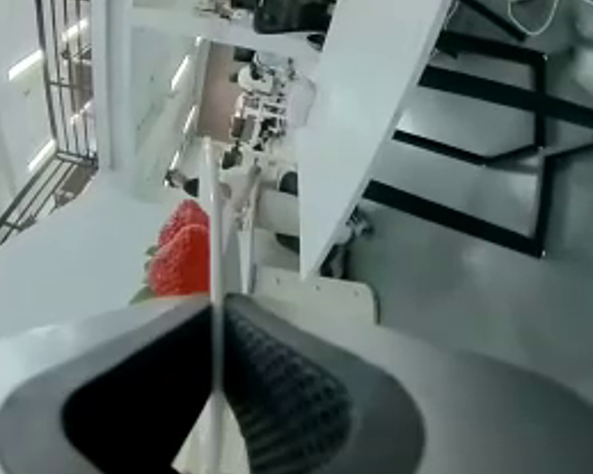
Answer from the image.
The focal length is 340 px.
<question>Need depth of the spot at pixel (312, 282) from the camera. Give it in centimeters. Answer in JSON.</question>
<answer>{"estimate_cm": 202}</answer>
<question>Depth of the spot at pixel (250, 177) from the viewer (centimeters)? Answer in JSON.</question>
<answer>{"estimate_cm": 248}</answer>
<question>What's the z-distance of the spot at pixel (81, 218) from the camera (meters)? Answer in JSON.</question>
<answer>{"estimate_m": 2.36}</answer>
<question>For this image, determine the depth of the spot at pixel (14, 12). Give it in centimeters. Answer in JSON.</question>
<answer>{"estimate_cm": 402}</answer>
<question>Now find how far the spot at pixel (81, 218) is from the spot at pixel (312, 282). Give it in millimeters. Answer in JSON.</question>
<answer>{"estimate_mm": 1784}</answer>
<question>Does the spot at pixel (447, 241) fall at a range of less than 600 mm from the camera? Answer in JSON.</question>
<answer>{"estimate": false}</answer>
